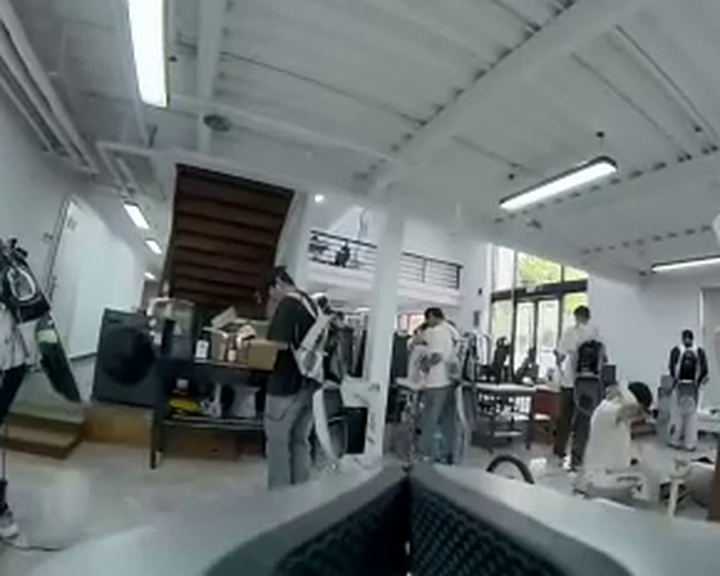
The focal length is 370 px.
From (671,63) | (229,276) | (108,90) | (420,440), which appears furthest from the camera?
(229,276)

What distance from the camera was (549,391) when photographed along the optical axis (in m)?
4.377

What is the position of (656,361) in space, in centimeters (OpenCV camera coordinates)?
(457.1, 116.6, 468.8)

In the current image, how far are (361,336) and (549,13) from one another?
3.435 m

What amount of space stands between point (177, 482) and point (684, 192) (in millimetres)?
5065

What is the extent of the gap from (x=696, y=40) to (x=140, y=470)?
14.748 feet

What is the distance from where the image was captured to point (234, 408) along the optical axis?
10.935ft

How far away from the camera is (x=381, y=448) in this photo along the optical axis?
3658 millimetres

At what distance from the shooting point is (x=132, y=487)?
2173mm

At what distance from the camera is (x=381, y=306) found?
3811 mm

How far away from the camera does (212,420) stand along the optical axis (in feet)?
9.599

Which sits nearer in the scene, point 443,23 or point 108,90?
point 443,23

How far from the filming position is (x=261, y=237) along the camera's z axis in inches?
175.00

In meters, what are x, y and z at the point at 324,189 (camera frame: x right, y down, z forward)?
(-0.367, -0.973, 3.679)

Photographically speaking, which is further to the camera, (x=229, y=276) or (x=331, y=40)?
(x=229, y=276)

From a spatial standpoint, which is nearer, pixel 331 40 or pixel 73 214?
pixel 331 40

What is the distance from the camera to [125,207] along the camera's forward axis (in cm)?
490.1

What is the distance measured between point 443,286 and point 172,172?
144.30 inches

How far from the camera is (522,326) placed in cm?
492.1

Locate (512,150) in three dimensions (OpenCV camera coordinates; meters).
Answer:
(1.275, -1.187, 2.902)

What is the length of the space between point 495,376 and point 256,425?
3067mm

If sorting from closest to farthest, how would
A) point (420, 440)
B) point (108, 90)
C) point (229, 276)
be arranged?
point (108, 90) < point (420, 440) < point (229, 276)

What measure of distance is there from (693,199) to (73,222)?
6.977 meters
